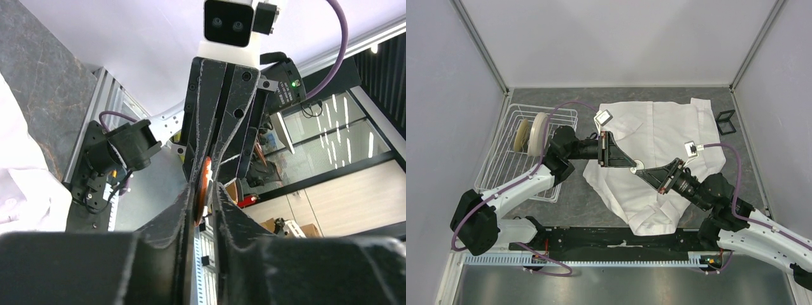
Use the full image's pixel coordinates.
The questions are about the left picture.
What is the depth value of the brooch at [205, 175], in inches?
about 6.0 inches
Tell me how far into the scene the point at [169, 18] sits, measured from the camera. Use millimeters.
about 598 millimeters
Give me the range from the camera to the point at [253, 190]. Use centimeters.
about 397.1 centimeters
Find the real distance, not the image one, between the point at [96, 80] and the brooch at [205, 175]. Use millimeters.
about 599 millimeters
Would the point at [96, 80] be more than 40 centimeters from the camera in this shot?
yes
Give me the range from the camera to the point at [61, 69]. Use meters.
about 0.536 meters
